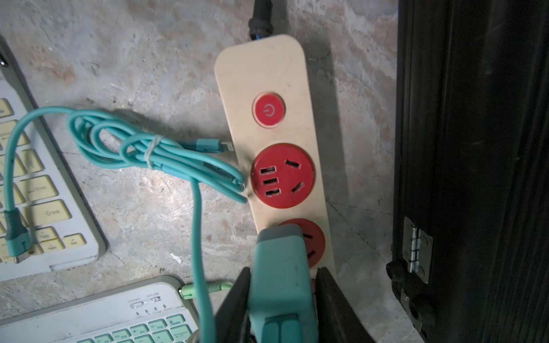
> If the hand keeps moving straight where it points, how far until the fingertips are level with the yellow-keyed keyboard at pixel (67, 242)? A rough figure will do. Answer in a sentence.
Measured along the approach axis, the fingertips are short of the yellow-keyed keyboard at pixel (67, 242) by 42 mm.
> The power strip at pixel (260, 68) or the teal charger at pixel (281, 303) — which is the hand nearer to? Answer in a sentence.
Comparing the power strip at pixel (260, 68) with the teal charger at pixel (281, 303), the fingertips are nearer to the teal charger.
> Does the yellow-keyed keyboard at pixel (67, 242) sit on the left-hand side of the gripper in this picture?
Yes.
